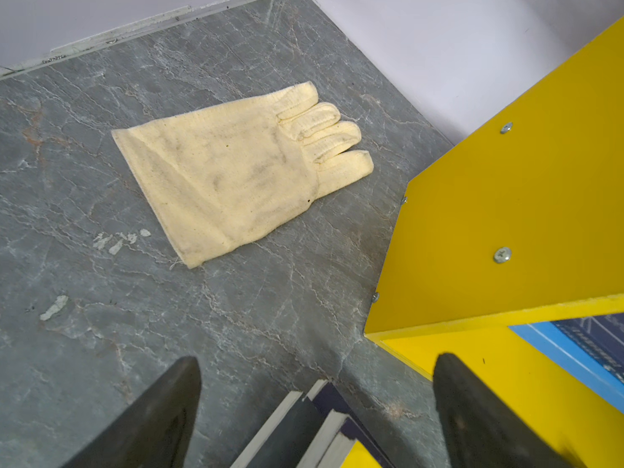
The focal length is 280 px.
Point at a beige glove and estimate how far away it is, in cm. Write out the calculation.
Location: (234, 165)
Edges: (223, 103), (277, 226)
Size in the image = √((277 − 223)² + (226 − 103)²) = 134 px
True size ≈ 13.7 cm
Distance = focal length × true size / size in the image = 280 × 13.7 / 134 = 28.6 cm
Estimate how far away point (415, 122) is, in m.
0.44
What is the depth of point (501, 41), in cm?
38.3
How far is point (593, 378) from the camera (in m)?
0.16
